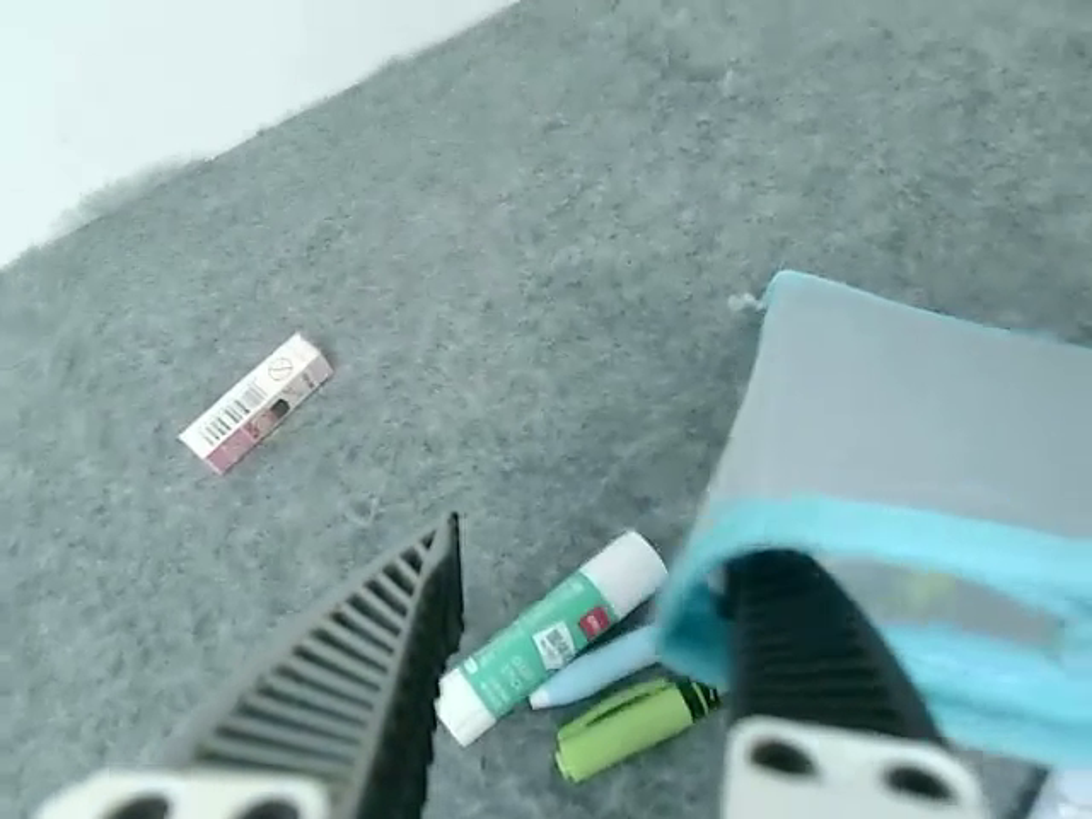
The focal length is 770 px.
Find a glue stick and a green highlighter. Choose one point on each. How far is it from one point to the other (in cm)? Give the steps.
Glue stick: at (623, 575), depth ~ 22.9 cm
Green highlighter: at (650, 712), depth ~ 21.4 cm
Difference in the image plane ~ 3.5 cm
Depth difference = 22.9 - 21.4 = 1.5 cm
Total distance = sqrt(difference in the image plane**2 + depth difference**2) = sqrt(3.5**2 + 1.5**2) = 3.8 cm
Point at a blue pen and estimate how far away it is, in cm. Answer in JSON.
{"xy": [632, 652], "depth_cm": 22.6}
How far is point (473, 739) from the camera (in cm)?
22.3
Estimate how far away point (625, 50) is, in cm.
33.6
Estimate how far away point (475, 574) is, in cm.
24.7
